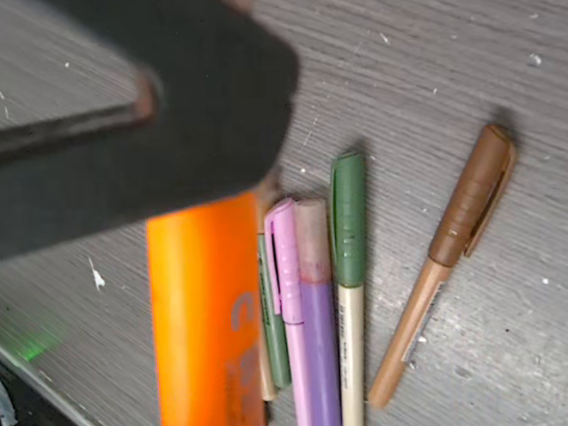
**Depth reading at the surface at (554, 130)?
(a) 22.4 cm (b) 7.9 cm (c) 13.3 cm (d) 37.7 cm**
(a)

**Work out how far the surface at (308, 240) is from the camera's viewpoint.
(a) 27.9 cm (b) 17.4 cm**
(a)

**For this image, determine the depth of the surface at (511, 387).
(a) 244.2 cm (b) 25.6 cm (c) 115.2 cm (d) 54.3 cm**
(b)

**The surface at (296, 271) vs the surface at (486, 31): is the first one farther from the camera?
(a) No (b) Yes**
(b)

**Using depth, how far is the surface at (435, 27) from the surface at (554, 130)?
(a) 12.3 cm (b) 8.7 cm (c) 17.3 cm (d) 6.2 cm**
(d)

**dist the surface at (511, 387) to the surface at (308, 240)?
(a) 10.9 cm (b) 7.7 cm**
(a)

